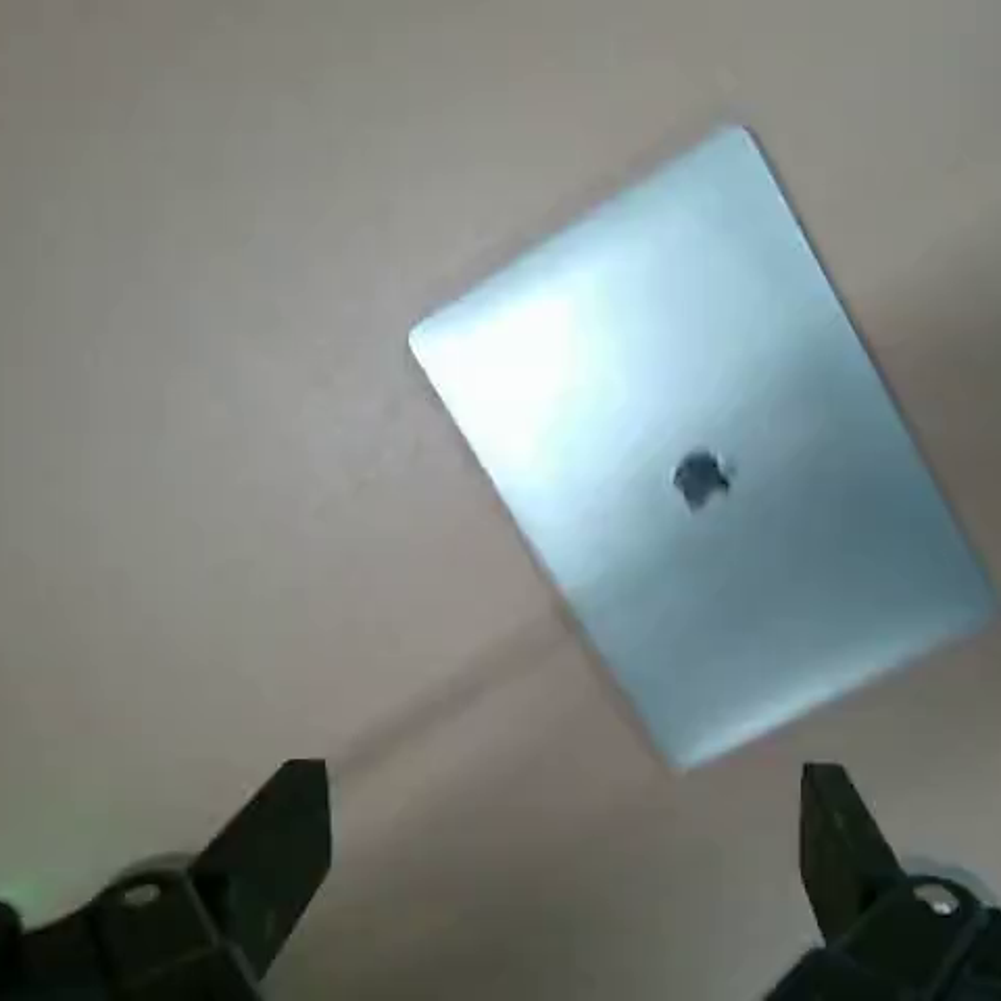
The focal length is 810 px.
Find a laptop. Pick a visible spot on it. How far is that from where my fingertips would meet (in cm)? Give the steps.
Where the fingertips would meet: at (569, 774), depth ≈ 15.6 cm
Laptop: at (705, 451), depth ≈ 46.4 cm
Ahead = object depth − fingertip depth = 46.4 − 15.6 = 30.8 cm
Right of the fingertips ≈ 6.2 cm
Down from the fingertips ≈ -8.5 cm
Distance = √(ahead² + right² + down²) = √(30.8² + 6.2² + (-8.5)²) = 32.5 cm
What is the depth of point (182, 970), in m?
0.077
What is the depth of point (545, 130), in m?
0.433
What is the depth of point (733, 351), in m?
0.451
